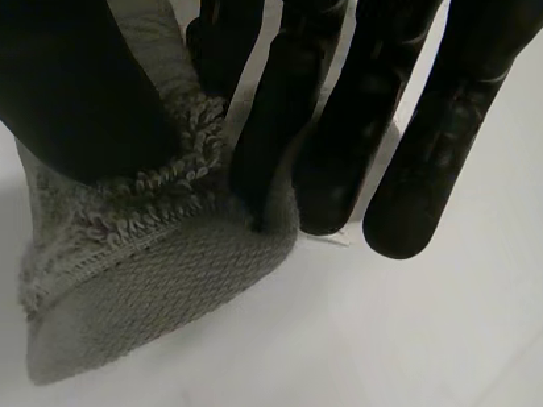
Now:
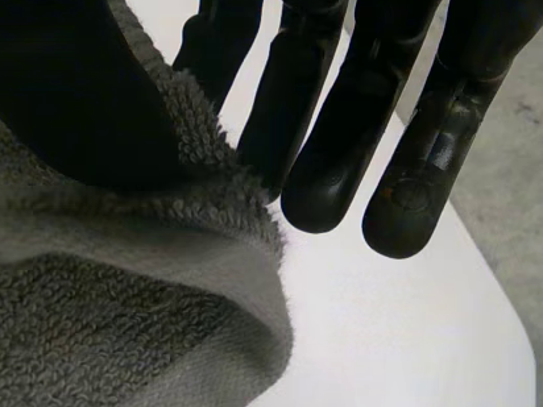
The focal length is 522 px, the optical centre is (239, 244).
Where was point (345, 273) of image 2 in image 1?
[503, 202]
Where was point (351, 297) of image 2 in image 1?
[503, 218]
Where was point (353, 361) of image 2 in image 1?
[495, 259]
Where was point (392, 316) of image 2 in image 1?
[534, 238]
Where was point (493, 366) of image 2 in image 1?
out of view
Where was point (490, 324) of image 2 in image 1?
out of view
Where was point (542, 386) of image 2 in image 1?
out of view
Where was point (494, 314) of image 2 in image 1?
out of view
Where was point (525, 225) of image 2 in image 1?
out of view
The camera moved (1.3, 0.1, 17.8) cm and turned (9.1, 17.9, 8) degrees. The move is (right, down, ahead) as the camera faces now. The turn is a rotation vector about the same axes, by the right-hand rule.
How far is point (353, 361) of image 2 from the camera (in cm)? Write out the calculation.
Match in image 1: (495, 259)
Lens distortion: small
Without the rotation = (495, 259) rotated by (-9.1, -17.9, -8) degrees = (322, 316)
Disparity in y = 316 - 361 = -45 px
Pixels from centre = 316 - 244 = 72 px
Depth = (focal length · move down - pixels from centre · move ahead) / disparity = (522 · 0.1 - 72 · 17.8) / (-45) = (52.2 - 1281.6) / (-45) = -1229.4 / (-45) = 27.3 cm
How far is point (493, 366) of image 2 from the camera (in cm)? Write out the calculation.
Match in image 1: out of view, so can't triangulate
Depth ≈ 43.3 cm
